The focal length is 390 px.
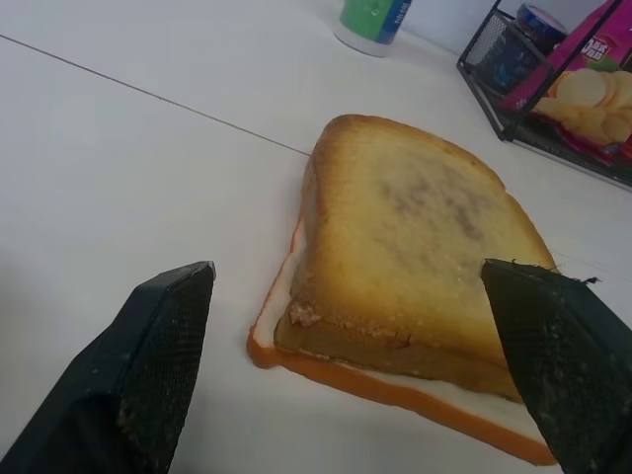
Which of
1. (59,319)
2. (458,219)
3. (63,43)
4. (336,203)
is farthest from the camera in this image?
(63,43)

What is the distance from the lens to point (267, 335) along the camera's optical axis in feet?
0.38

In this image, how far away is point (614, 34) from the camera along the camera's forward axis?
1.036 ft

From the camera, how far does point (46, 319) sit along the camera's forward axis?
100 mm

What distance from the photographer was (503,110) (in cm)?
39.0

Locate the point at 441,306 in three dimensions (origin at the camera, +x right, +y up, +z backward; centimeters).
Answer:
(3.9, -2.0, -12.1)

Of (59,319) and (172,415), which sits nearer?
(172,415)

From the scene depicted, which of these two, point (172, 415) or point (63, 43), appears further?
point (63, 43)

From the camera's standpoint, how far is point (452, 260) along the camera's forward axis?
0.14m

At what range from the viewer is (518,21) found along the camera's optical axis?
1.302 feet

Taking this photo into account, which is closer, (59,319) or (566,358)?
(566,358)

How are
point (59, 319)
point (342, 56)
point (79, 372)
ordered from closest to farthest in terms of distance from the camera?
point (79, 372) → point (59, 319) → point (342, 56)

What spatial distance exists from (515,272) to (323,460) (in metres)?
0.07

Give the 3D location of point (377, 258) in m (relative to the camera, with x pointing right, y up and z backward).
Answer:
(0.020, -0.005, -0.126)

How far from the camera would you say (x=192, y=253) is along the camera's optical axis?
0.427 feet

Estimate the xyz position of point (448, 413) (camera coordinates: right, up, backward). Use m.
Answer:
(0.042, -0.054, -0.123)

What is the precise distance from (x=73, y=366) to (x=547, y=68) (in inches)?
16.31

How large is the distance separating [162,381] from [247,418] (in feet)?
0.13

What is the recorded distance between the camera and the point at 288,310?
11.1cm

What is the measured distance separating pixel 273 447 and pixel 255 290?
48mm

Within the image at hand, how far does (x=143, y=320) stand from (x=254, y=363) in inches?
2.06

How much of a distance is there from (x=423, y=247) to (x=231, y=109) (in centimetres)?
13.0

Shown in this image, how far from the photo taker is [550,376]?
0.236 ft
